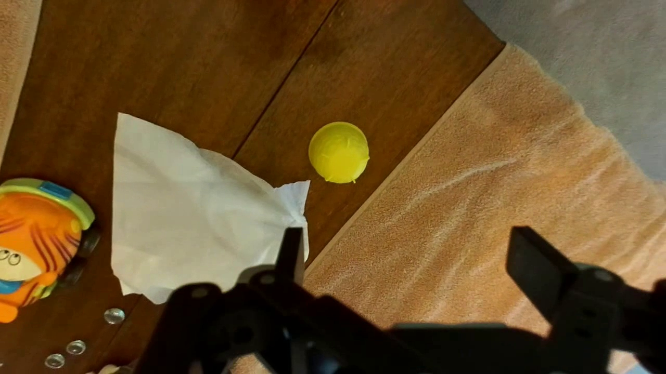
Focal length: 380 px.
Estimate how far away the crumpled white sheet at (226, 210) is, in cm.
36.4
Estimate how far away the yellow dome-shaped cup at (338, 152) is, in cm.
36.2
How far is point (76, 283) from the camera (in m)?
0.402
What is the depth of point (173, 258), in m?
0.386
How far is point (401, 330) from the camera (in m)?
0.096
